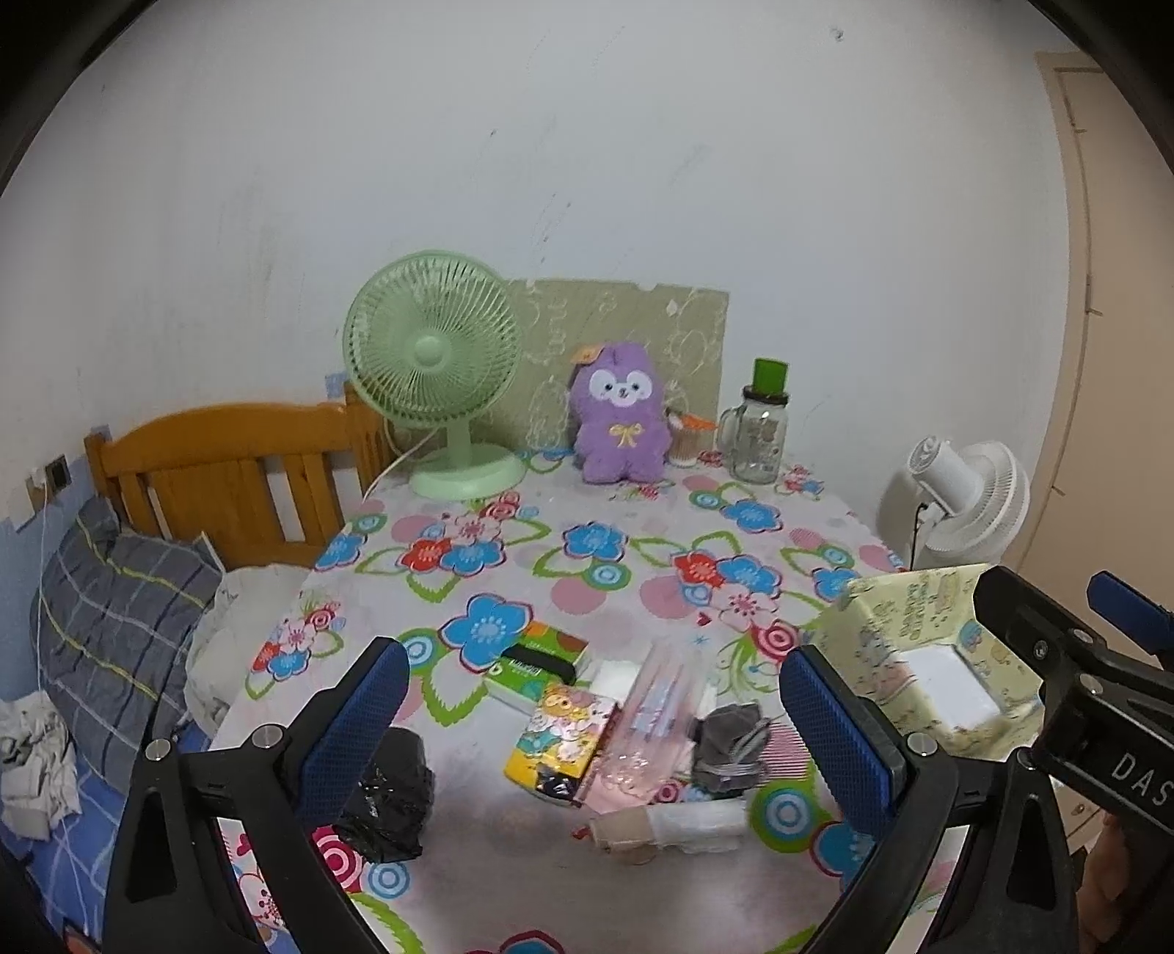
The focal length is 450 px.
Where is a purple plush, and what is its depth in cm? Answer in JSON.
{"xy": [617, 395], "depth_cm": 63.0}
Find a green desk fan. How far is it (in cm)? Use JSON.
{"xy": [430, 332], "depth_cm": 44.3}
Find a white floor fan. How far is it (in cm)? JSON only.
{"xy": [980, 494], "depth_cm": 63.2}
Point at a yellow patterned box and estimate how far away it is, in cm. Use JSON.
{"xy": [560, 740], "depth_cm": 25.1}
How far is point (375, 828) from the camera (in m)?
0.187
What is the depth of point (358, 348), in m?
0.453
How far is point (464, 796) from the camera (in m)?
0.241
